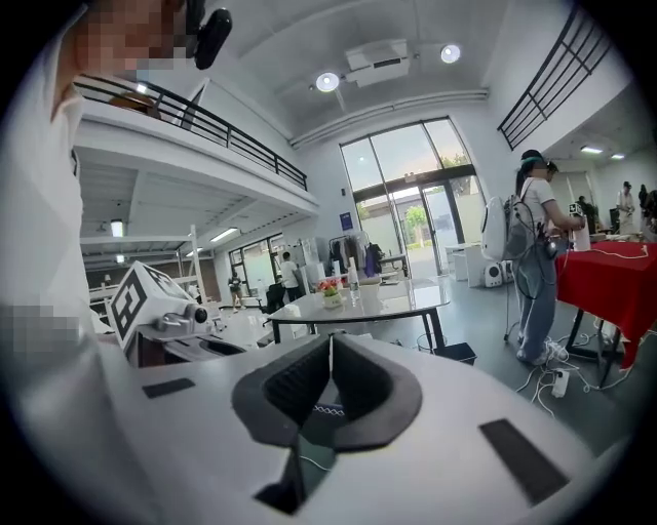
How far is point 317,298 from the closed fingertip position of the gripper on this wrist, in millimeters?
1251

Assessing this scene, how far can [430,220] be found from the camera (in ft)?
11.673

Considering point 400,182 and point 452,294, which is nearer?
point 452,294

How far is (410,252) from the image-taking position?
151.78 inches

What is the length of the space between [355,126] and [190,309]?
5520 mm

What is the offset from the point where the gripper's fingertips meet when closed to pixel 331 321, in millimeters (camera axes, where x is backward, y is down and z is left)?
(-717, 308, -13)

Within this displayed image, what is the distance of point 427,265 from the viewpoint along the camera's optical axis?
12.063 ft

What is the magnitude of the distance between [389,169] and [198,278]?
4.769m

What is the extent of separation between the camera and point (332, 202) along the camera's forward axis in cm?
428.8

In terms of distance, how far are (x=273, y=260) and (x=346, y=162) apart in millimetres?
4091

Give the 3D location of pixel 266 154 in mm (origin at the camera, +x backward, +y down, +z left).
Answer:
(-2945, -2294, 1420)

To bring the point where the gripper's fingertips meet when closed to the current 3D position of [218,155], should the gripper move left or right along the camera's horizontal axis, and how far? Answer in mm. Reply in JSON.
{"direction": "left", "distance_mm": 1425}

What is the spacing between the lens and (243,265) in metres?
5.589

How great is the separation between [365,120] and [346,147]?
0.994 metres

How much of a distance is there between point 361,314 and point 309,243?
11.522ft

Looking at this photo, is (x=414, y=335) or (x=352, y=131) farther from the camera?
(x=352, y=131)

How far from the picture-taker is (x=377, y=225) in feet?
13.568

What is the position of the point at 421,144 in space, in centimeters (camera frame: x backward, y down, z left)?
(-341.9, -319.3, -258.1)

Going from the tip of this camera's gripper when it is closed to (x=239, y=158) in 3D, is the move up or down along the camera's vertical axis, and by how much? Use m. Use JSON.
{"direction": "up", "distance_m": 1.493}

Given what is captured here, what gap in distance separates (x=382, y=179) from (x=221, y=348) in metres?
4.676

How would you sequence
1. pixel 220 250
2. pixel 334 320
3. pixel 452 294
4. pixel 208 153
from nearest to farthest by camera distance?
pixel 334 320 < pixel 208 153 < pixel 452 294 < pixel 220 250

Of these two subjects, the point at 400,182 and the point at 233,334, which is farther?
the point at 400,182

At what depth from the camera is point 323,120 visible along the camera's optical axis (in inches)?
149.70

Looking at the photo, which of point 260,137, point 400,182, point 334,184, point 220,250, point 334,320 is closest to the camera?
point 334,320

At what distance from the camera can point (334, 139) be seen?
4.143 m

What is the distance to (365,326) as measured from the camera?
213.7cm

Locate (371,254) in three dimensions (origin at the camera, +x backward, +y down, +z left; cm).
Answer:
(-364.8, -4.9, -98.9)
